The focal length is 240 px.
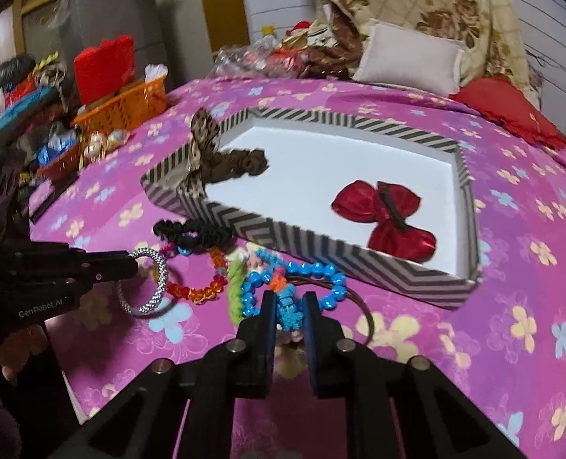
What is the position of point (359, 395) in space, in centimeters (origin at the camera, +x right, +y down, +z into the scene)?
(2.1, 4.5, 5.2)

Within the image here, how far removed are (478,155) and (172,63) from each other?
6.703 feet

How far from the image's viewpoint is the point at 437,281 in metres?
0.124

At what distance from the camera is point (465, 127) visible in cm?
36.5

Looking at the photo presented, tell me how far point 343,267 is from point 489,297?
0.125 m

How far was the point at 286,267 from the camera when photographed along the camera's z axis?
0.564ft

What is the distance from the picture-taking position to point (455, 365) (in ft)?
0.350

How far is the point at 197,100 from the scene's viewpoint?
2.089 ft

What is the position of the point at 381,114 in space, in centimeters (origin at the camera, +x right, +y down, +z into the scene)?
(18.8, -22.2, 40.3)

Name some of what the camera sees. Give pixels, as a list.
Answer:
- blue bead bracelet (317,269)

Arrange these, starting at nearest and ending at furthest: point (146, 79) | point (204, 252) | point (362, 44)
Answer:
1. point (204, 252)
2. point (146, 79)
3. point (362, 44)

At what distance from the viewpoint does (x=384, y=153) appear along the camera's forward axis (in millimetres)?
284

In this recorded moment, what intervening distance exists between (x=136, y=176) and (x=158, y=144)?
0.406 ft

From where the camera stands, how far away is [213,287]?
16.9 cm

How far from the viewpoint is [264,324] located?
93mm

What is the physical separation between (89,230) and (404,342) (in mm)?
368

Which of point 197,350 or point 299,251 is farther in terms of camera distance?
point 299,251
